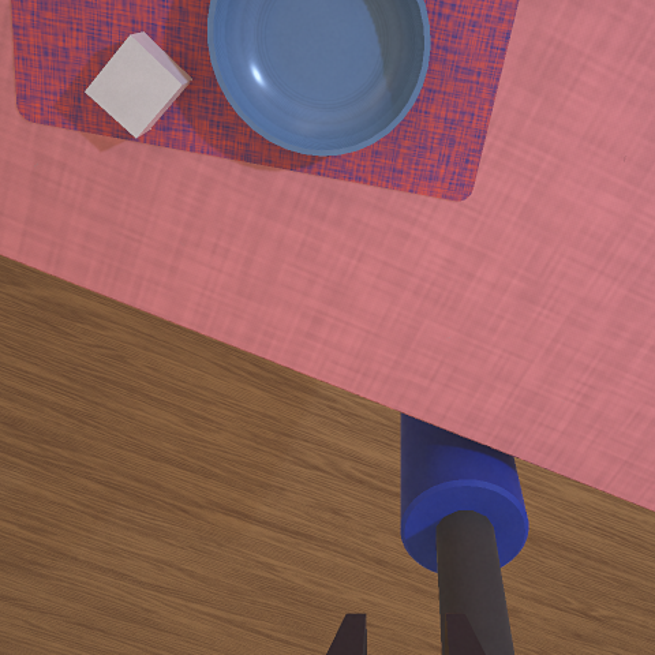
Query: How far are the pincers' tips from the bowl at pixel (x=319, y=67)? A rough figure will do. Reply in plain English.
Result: The Euclidean distance from the gripper fingertips to the bowl at pixel (x=319, y=67) is 31 cm.
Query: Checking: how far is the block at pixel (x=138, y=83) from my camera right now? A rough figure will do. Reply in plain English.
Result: The distance between the lens and the block at pixel (x=138, y=83) is 36 cm.
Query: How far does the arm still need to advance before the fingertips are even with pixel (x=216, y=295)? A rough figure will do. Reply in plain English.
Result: Along where the gripper points, the separation between its tips and pixel (x=216, y=295) is 31 cm.
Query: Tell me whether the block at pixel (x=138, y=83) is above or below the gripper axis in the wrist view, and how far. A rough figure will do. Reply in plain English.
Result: For the arm to point straight at the block at pixel (x=138, y=83), its up/down shift in the gripper's own frame is 5 cm up.
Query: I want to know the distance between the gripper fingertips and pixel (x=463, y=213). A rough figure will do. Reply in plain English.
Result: From the end effector fingertips to pixel (x=463, y=213) it is 31 cm.
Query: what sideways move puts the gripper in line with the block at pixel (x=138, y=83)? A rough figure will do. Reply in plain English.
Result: To line the gripper up with the block at pixel (x=138, y=83), it needs to move 14 cm left.
